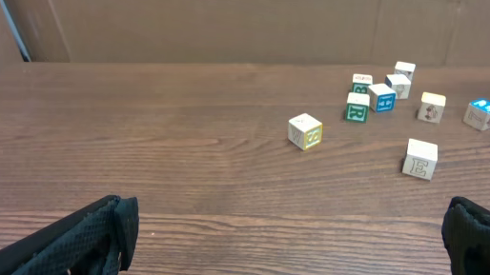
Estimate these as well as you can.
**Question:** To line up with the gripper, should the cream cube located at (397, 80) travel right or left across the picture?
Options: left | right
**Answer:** left

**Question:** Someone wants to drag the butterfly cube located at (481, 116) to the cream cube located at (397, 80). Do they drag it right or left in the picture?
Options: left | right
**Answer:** left

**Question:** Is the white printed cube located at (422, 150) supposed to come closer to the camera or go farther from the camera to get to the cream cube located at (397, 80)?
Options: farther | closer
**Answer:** farther

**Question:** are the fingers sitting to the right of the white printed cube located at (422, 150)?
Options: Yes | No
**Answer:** No

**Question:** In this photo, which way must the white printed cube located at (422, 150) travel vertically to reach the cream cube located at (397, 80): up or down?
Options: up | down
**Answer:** up

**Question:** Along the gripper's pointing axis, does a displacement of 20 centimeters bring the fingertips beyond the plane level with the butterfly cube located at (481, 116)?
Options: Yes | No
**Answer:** No

